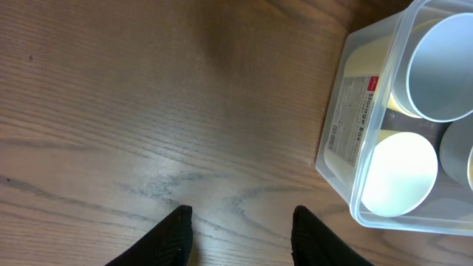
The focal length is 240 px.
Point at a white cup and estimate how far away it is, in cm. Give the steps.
Pixel: (401, 177)
Edge pixels: (391, 216), (413, 133)
Span in the image = √((413 - 391)² + (216 - 133)²) = 86 px
True span ≈ 7.4 cm
Distance from the camera = focal length × true span / span in the image = 240 × 7.4 / 86 = 20.7 cm
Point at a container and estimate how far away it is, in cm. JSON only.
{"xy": [357, 143], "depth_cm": 19.9}
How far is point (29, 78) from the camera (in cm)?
22.7
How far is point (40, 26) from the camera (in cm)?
21.8
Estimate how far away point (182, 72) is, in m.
0.246
